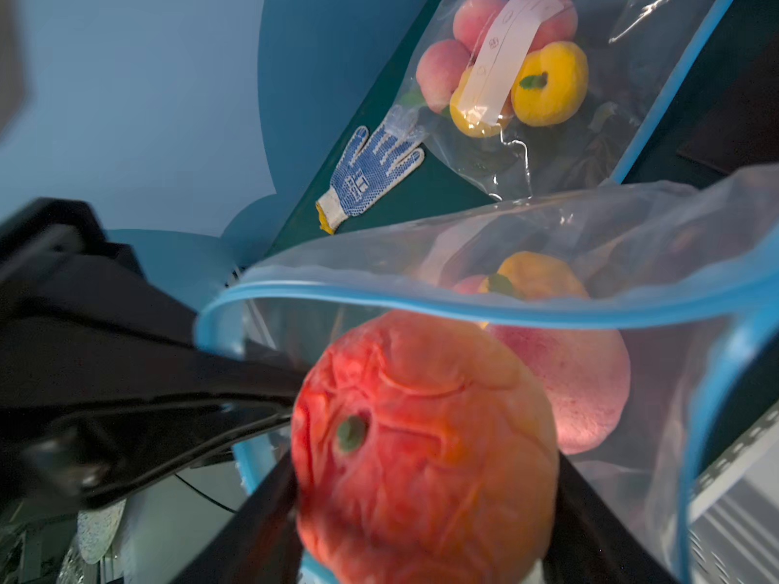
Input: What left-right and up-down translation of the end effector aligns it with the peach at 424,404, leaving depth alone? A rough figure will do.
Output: 0 centimetres right, 3 centimetres up
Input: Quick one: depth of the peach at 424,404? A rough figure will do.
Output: 7 centimetres
